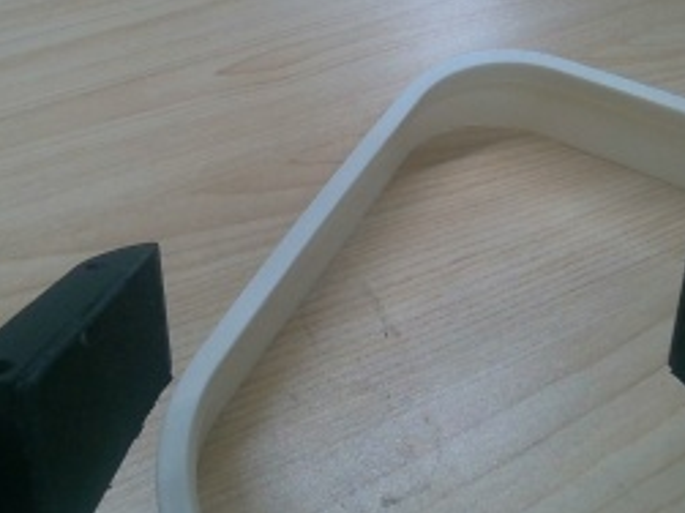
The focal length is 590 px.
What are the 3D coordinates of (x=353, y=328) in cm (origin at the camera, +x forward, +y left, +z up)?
(16.8, -0.3, -2.0)

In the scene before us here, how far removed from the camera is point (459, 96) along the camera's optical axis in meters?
0.193

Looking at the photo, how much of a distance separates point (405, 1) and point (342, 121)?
3.06 inches

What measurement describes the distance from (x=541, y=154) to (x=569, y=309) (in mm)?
61

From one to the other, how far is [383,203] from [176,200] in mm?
68

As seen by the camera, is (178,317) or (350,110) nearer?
(178,317)

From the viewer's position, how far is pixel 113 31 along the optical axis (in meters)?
0.242

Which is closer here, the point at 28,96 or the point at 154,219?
the point at 154,219

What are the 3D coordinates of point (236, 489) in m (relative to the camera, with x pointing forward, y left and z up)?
(0.145, 0.026, -0.056)

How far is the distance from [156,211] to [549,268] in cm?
12.5

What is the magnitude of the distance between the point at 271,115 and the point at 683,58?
166 mm

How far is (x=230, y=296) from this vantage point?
175 mm

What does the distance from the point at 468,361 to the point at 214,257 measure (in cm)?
8.1

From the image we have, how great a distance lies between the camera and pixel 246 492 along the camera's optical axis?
0.145 meters

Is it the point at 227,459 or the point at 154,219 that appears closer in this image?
the point at 227,459

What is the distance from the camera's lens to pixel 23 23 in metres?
0.245

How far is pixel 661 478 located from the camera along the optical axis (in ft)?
0.475

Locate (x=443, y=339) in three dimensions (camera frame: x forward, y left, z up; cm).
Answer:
(16.6, -2.8, -2.3)

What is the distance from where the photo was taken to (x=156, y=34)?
240 millimetres

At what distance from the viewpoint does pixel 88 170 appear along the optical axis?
7.91 inches

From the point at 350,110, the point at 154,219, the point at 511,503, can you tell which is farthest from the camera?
the point at 350,110

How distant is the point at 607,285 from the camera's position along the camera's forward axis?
0.175 m

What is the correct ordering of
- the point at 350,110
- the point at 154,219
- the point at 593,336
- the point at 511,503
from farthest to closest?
the point at 350,110
the point at 154,219
the point at 593,336
the point at 511,503
